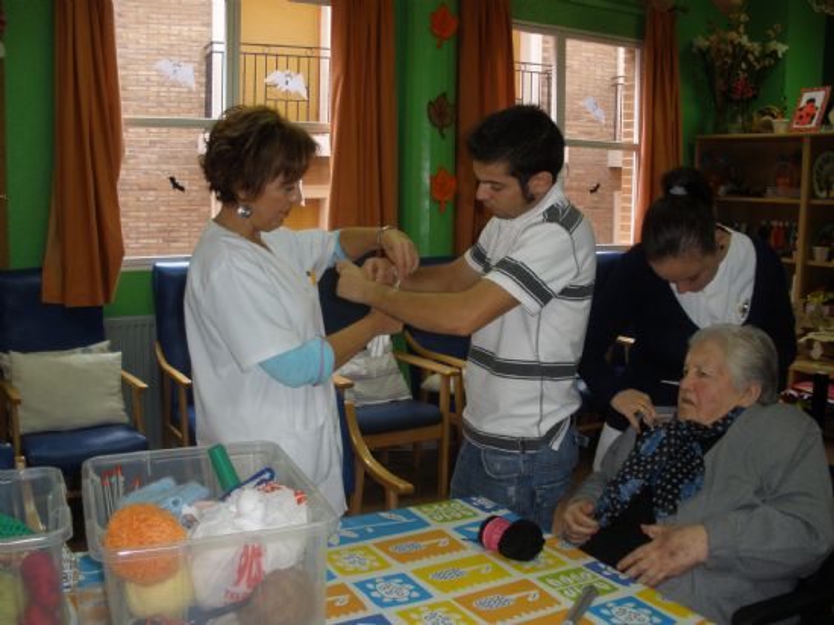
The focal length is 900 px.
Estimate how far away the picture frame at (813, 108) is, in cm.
554.7
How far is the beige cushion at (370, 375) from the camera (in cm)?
420.7
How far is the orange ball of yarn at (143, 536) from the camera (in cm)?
99.6
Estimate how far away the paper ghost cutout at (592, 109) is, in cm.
616.4
